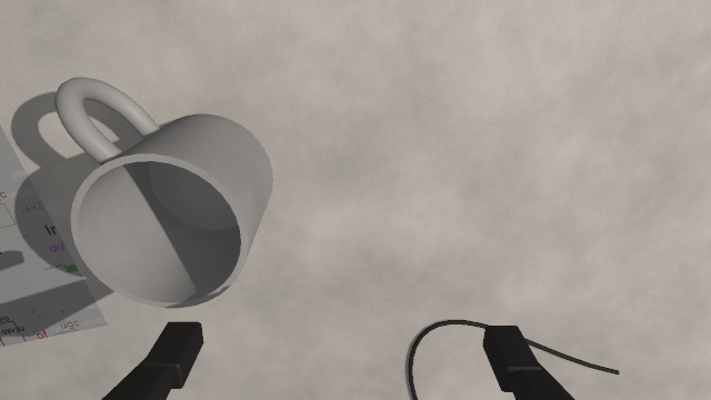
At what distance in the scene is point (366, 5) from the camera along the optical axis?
0.22m

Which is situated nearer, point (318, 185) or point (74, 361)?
point (318, 185)

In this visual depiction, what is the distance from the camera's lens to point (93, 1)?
8.58 inches

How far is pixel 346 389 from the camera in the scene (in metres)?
0.32

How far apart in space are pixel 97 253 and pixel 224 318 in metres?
0.12

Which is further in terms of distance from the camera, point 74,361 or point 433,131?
point 74,361

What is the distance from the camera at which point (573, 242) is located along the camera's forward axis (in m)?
0.28

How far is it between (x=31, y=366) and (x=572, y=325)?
1.225ft

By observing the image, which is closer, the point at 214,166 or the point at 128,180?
the point at 214,166

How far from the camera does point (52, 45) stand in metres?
0.23

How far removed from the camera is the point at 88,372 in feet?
1.00

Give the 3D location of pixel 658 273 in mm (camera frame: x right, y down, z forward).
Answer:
(200, 49, 291)

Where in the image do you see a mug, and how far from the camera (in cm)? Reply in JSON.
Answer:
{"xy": [164, 207], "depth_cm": 25.7}

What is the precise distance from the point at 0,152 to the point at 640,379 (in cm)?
44.6

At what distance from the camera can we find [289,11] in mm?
223

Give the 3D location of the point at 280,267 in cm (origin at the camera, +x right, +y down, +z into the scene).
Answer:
(-4.8, 4.3, 27.9)

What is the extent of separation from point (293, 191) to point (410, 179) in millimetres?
69

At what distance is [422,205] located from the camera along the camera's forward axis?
0.873ft
